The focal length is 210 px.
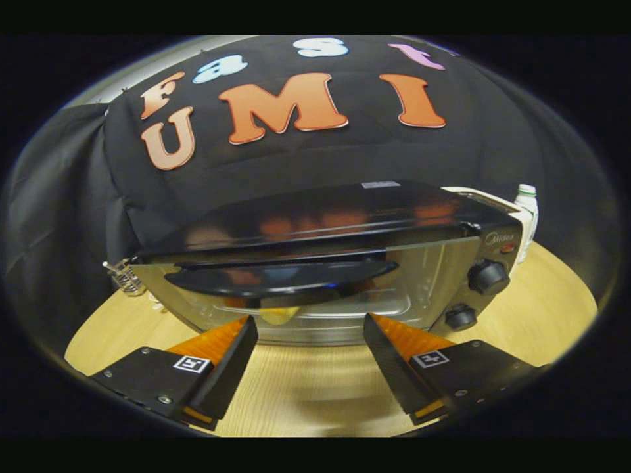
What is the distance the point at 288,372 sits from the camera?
0.655ft

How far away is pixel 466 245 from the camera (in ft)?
0.386

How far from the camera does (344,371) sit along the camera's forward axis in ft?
0.630

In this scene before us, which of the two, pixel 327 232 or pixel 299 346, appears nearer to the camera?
pixel 327 232

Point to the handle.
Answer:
[282, 279]

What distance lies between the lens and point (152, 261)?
0.158 metres

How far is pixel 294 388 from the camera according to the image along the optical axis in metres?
0.175

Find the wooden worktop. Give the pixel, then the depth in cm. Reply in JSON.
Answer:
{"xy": [302, 387], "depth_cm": 17.5}

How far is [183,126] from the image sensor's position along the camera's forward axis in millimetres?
542

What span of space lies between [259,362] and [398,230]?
0.244m

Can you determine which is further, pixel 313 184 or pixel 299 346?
pixel 313 184

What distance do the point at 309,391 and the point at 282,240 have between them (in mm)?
194

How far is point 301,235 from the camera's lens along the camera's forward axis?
143 millimetres

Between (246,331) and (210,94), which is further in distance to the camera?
(210,94)

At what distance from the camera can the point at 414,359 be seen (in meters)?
0.071

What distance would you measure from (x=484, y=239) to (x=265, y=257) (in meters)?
0.156

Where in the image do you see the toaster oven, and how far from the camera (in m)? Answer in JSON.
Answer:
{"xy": [328, 263], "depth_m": 0.133}

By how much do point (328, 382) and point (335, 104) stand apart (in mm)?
714

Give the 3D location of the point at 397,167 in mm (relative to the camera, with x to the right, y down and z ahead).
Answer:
(259, -251, 599)

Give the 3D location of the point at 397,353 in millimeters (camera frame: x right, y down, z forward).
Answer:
(42, 67, 85)
